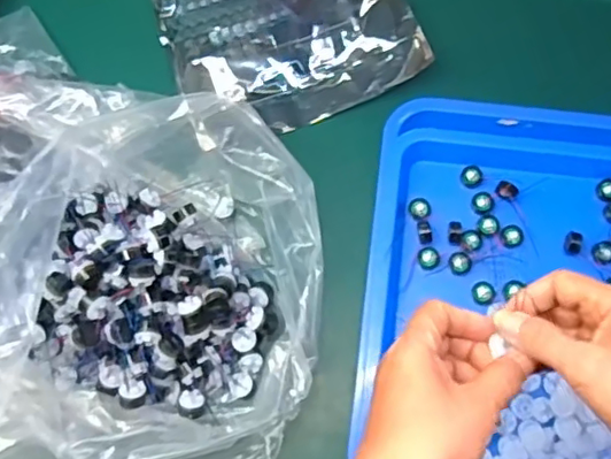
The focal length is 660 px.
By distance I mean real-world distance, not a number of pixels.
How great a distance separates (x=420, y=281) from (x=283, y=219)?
0.142m

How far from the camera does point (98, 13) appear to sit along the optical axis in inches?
32.93

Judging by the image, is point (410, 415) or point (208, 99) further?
point (208, 99)

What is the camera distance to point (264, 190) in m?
0.624

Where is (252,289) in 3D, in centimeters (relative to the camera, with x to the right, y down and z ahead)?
(-4.8, 5.4, 61.2)

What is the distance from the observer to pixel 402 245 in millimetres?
629

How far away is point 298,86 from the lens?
2.293ft

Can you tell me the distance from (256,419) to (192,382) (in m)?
0.065

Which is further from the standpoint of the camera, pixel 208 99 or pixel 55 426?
pixel 208 99

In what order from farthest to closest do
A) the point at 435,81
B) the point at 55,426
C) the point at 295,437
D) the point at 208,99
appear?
the point at 435,81 > the point at 208,99 > the point at 295,437 > the point at 55,426

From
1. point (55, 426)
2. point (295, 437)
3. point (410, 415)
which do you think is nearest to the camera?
point (410, 415)

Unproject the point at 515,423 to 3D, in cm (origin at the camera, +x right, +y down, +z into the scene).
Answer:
(18.4, 16.9, 57.6)

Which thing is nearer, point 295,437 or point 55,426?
point 55,426

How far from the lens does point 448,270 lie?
61.8 cm

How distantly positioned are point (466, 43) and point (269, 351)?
0.435 m

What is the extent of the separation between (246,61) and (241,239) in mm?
191

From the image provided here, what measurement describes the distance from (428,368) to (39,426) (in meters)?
0.331

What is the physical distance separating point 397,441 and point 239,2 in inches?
21.36

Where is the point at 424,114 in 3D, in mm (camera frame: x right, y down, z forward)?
(119, -115, 647)

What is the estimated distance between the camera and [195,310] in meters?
0.569

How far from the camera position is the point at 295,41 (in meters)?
0.695

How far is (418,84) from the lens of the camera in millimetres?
793

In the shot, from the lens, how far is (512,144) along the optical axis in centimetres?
64.1
